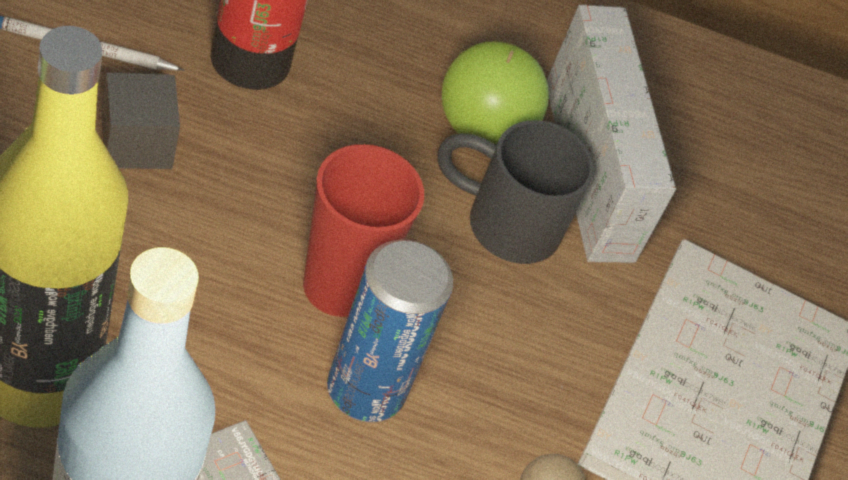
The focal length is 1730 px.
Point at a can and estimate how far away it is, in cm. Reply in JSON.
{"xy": [389, 329], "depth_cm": 102.6}
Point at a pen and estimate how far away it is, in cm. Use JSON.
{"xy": [107, 48], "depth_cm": 123.9}
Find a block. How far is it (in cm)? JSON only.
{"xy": [141, 120], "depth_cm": 115.8}
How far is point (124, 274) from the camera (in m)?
1.14
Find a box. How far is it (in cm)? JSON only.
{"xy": [611, 133], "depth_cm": 119.3}
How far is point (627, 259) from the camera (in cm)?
123.8
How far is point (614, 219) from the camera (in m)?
1.20
